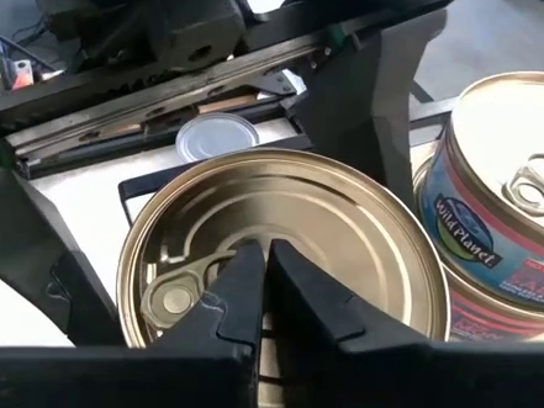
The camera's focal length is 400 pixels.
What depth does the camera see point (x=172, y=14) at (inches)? 3.3 in
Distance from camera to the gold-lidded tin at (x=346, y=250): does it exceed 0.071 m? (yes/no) Yes
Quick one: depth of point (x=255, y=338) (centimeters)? 6.3 cm
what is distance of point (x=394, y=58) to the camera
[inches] 4.1 in
